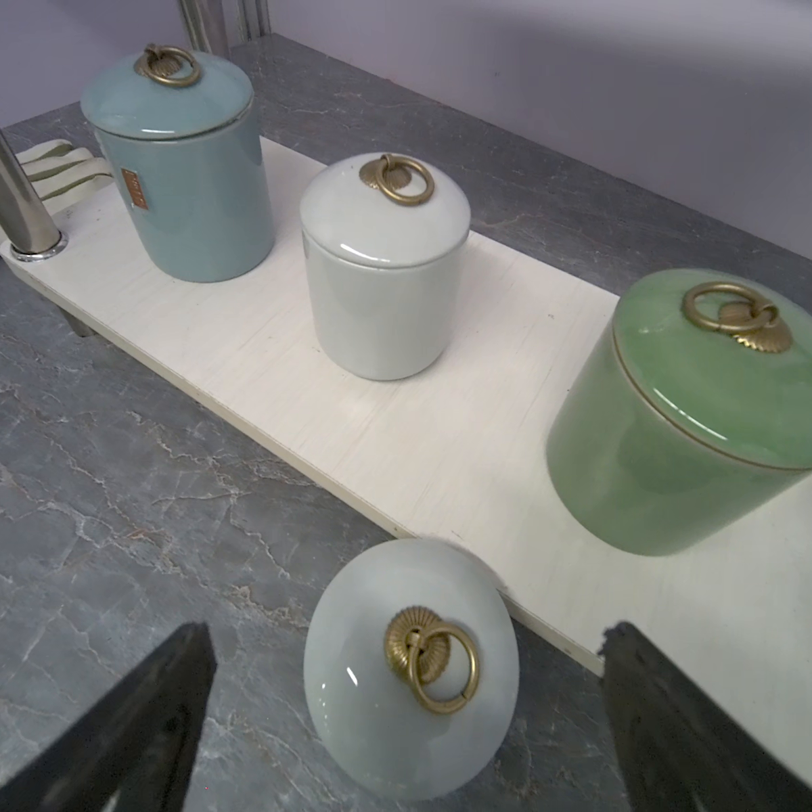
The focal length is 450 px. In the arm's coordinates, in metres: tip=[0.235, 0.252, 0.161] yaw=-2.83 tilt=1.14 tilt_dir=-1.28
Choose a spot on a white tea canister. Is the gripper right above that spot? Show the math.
White tea canister: at (409, 652)
Where the gripper would land: (392, 698)
Gap right in the picture ~ 0.005 m
Gap up in the picture ~ 0.011 m
Picture right, in the arm's axes = (cos(yaw), sin(yaw)) = (cos(-2.83), sin(-2.83)) = (-0.952, -0.307)
Picture up, in the arm's axes = (-sin(yaw), cos(yaw)) = (0.307, -0.952)
Move = gap right * picture right + gap up * picture up = 0.005 * (-0.952, -0.307) + 0.011 * (0.307, -0.952) = (-0.001, -0.012) m
Target = tip + move = (0.235, 0.252) + (-0.001, -0.012) = (0.234, 0.240) m
Length of the move = sqrt((-0.001)**2 + (-0.012)**2) = 0.012 m
Lined up (within 0.02 m)? 0.012 < 0.02, so yes
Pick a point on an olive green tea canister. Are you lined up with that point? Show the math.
Olive green tea canister: at (716, 401)
Where the gripper would land: (392, 698)
Gap right in the picture ~ 0.094 m
Gap up in the picture ~ 0.065 m
Picture right, in the arm's axes = (cos(yaw), sin(yaw)) = (cos(-2.83), sin(-2.83)) = (-0.952, -0.307)
Picture up, in the arm's axes = (-sin(yaw), cos(yaw)) = (0.307, -0.952)
Move = gap right * picture right + gap up * picture up = 0.094 * (-0.952, -0.307) + 0.065 * (0.307, -0.952) = (-0.070, -0.091) m
Target = tip + move = (0.235, 0.252) + (-0.070, -0.091) = (0.165, 0.161) m
Length of the move = sqrt((-0.070)**2 + (-0.091)**2) = 0.115 m
Lined up (within 0.02 m)? 0.115 >= 0.02, so no
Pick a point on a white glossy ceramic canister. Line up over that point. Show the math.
White glossy ceramic canister: at (381, 210)
Where the gripper would land: (392, 698)
Gap right in the picture ~ -0.010 m
Gap up in the picture ~ 0.148 m
Picture right, in the arm's axes = (cos(yaw), sin(yaw)) = (cos(-2.83), sin(-2.83)) = (-0.952, -0.307)
Picture up, in the arm's axes = (-sin(yaw), cos(yaw)) = (0.307, -0.952)
Move = gap right * picture right + gap up * picture up = -0.010 * (-0.952, -0.307) + 0.148 * (0.307, -0.952) = (0.055, -0.138) m
Target = tip + move = (0.235, 0.252) + (0.055, -0.138) = (0.290, 0.114) m
Length of the move = sqrt(0.055**2 + (-0.138)**2) = 0.149 m
Lined up already (within 0.02 m)? 0.149 >= 0.02, so no
